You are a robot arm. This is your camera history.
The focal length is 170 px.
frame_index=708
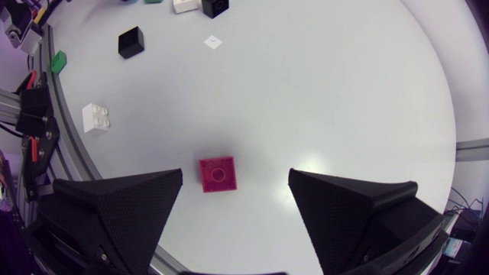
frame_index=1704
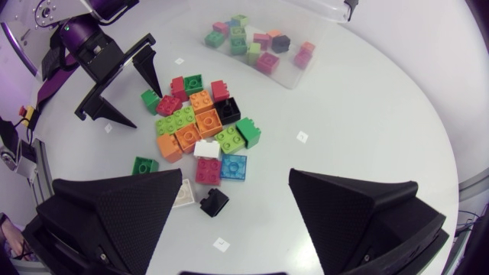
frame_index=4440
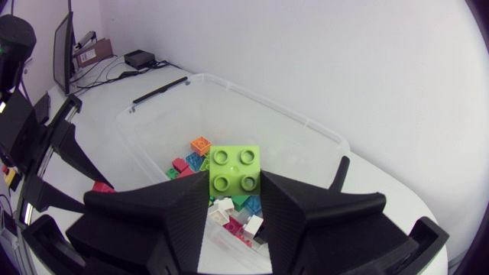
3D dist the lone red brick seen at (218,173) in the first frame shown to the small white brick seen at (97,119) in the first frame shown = 154 mm.
